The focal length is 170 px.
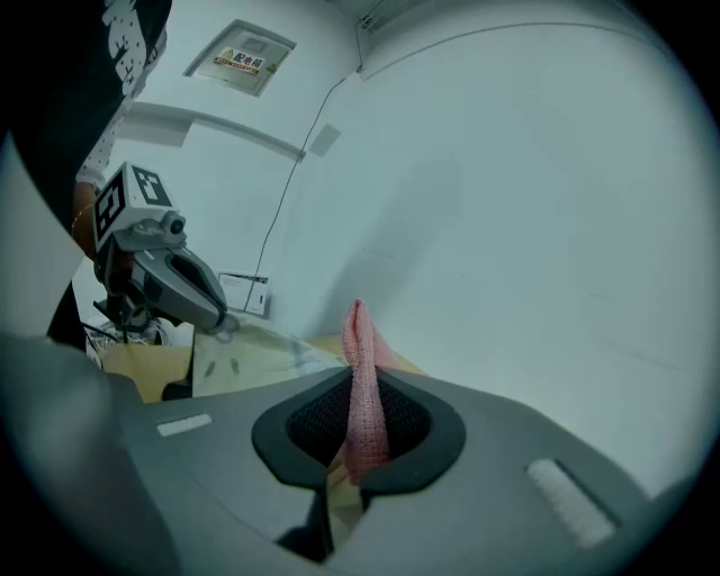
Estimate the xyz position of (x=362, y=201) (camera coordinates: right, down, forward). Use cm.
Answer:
(0.7, -29.9, 59.1)

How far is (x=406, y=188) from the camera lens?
1.520 feet

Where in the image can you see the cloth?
(362, 377)

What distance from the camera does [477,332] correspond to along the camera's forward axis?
0.306 metres

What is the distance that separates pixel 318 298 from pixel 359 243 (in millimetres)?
308

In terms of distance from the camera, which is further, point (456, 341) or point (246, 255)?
point (246, 255)

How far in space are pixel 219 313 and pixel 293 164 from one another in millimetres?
1027

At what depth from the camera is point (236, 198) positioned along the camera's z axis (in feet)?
2.363

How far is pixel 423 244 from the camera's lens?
1.373ft

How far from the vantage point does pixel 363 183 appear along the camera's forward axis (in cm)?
59.6

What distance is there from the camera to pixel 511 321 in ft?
0.853

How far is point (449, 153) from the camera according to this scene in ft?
1.202

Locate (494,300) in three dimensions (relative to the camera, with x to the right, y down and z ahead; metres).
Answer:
(0.268, 0.036, 0.289)

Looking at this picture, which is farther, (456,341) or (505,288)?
(456,341)

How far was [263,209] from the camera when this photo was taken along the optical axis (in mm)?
826

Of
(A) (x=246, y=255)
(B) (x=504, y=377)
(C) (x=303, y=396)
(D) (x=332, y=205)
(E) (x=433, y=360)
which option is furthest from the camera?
(A) (x=246, y=255)

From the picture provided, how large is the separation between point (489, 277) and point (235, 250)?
3.586ft

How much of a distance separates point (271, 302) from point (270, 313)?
0.083 meters
